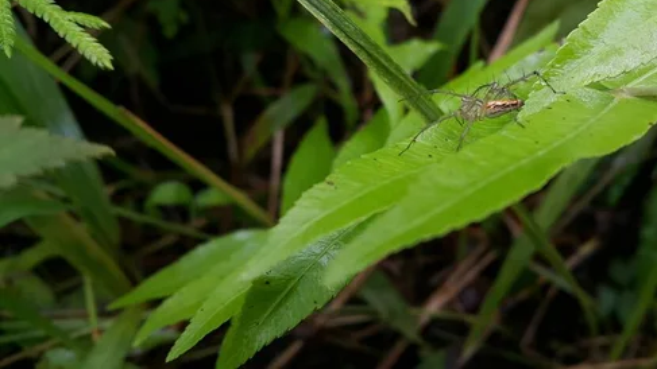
> For this image, determine the depth of the plant stem seen at (143, 131).
25 centimetres
